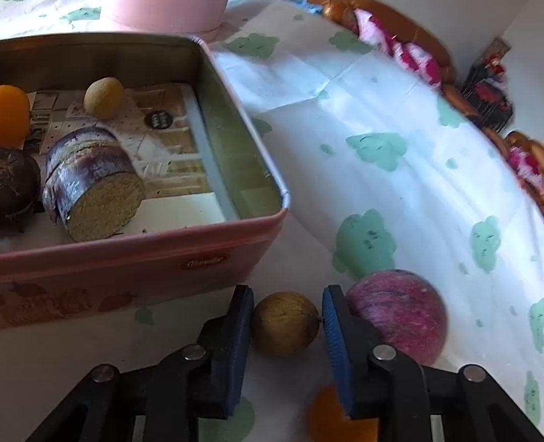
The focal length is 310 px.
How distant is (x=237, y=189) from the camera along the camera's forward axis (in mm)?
149

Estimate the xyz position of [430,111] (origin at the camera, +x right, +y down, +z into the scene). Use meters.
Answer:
(0.166, -0.115, 0.275)

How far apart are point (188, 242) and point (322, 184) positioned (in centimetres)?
13.3

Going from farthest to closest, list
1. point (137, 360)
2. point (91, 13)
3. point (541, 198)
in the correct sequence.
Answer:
point (541, 198)
point (91, 13)
point (137, 360)

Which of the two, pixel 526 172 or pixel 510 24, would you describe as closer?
pixel 526 172

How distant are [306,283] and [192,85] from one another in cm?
15.0

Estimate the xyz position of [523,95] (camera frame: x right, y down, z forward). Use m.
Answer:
(3.285, -1.649, 2.714)

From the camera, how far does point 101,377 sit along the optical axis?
0.210ft

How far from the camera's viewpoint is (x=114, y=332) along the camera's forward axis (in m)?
0.101

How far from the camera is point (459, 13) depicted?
240.0cm

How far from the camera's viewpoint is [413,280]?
0.117m

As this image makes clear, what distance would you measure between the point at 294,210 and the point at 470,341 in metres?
0.157

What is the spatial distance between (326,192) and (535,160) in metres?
3.631

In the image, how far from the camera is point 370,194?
220 mm

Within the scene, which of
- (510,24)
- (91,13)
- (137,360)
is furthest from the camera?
(510,24)

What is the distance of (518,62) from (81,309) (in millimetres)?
4765

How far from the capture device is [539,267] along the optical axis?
23.6 centimetres

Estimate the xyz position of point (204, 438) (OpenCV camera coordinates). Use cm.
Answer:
(-2.6, 8.0, 8.9)

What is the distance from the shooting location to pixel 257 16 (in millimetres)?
304

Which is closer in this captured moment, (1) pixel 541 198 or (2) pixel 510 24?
(1) pixel 541 198

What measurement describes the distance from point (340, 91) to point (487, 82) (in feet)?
13.056

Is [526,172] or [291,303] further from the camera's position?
[526,172]

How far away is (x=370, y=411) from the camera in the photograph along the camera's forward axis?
0.207 ft
